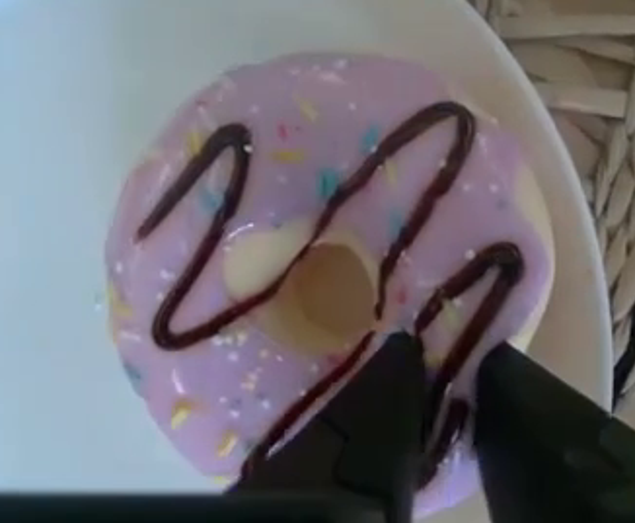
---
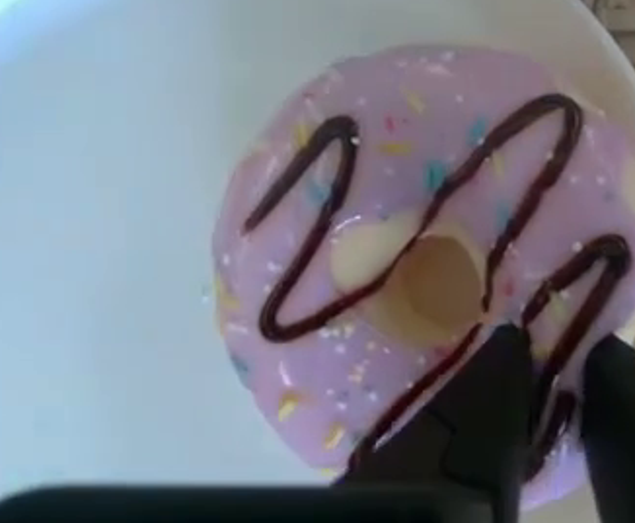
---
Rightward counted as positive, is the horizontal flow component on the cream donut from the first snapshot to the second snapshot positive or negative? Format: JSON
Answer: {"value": "positive"}
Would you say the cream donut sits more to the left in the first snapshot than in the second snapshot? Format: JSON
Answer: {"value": "yes"}
